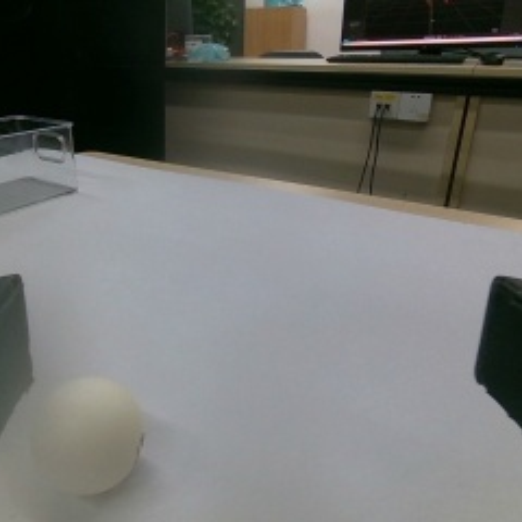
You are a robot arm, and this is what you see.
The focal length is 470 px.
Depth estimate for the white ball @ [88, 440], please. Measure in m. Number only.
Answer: 0.163
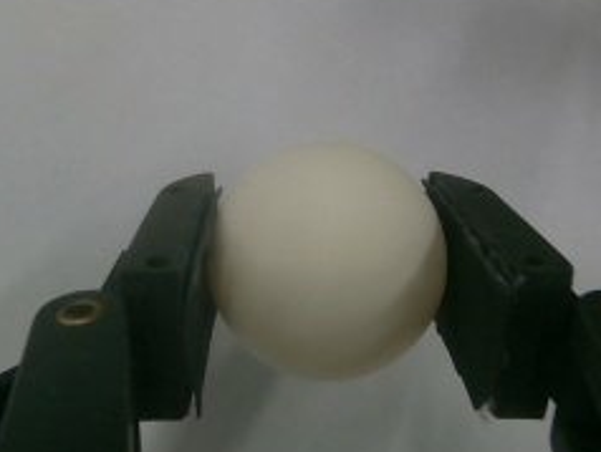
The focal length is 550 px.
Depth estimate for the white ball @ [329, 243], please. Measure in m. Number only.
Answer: 0.069
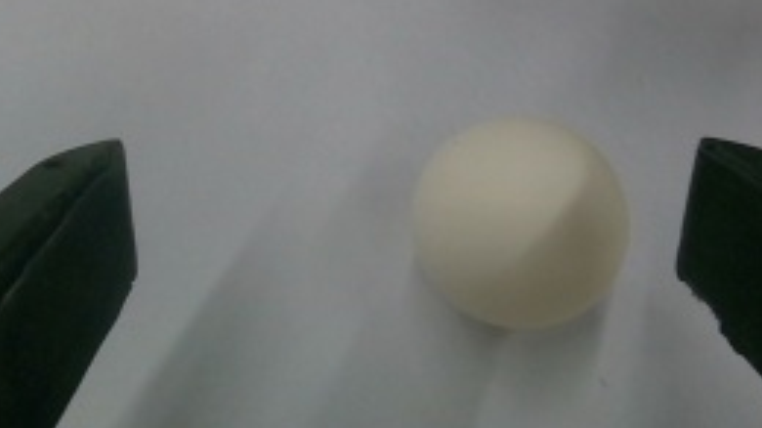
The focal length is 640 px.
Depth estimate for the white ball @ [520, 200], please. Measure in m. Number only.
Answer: 0.110
